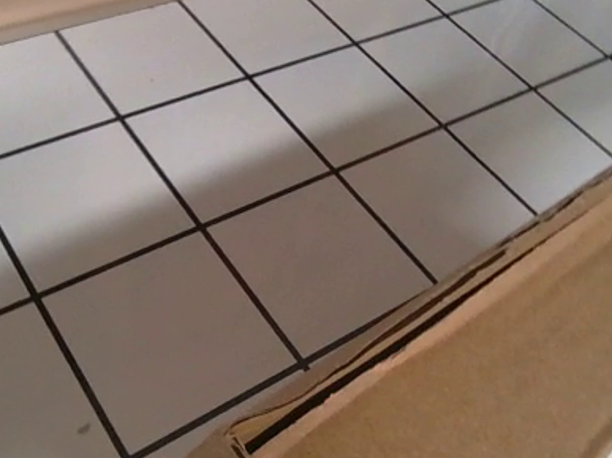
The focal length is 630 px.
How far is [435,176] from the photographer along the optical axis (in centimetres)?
42.6

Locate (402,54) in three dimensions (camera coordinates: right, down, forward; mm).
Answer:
(73, -133, 505)

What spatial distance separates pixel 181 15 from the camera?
0.48m

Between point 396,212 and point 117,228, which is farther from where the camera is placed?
point 396,212

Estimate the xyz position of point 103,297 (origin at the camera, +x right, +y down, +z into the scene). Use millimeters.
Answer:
(-105, 36, 316)

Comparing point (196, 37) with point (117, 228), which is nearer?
point (117, 228)

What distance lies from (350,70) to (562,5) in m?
0.25

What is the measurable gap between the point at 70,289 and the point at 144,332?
4.6cm

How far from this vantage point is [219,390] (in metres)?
0.30

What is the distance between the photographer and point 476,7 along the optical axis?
1.877 ft

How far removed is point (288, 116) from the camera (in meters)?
0.43

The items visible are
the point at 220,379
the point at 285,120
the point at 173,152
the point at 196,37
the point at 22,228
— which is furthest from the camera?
the point at 196,37

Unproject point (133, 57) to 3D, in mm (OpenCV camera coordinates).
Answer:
(-120, -119, 438)

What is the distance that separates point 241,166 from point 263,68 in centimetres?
10.0

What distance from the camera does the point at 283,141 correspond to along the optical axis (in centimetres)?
41.7

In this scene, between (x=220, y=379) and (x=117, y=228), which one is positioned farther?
(x=117, y=228)

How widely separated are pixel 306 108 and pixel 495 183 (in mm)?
137

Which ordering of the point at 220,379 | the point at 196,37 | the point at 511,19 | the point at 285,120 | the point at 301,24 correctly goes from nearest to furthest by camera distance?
the point at 220,379 → the point at 285,120 → the point at 196,37 → the point at 301,24 → the point at 511,19

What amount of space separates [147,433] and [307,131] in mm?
231

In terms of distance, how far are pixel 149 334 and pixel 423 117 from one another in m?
0.26

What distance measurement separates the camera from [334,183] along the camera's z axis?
1.321ft

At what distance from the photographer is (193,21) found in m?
0.48

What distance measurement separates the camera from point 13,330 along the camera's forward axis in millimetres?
293
